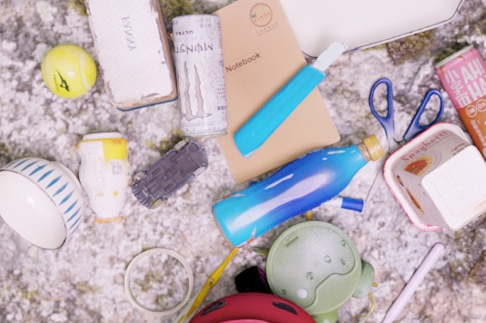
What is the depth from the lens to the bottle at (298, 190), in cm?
101.0
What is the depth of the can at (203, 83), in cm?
100.9
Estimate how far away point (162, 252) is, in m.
1.044
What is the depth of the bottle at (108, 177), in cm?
101.9
